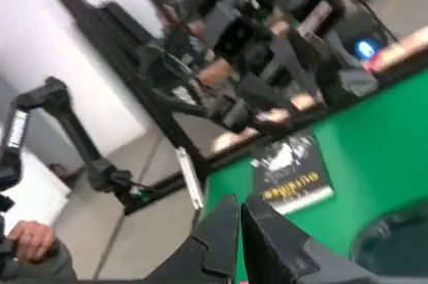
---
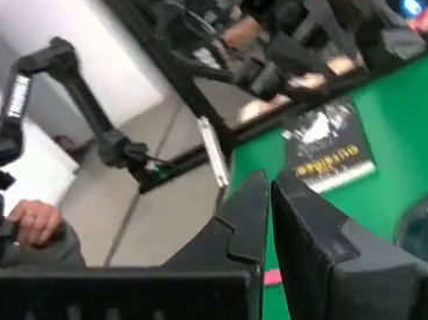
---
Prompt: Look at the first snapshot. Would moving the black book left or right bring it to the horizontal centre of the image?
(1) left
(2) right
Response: 1

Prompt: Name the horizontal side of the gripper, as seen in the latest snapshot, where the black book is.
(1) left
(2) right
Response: 2

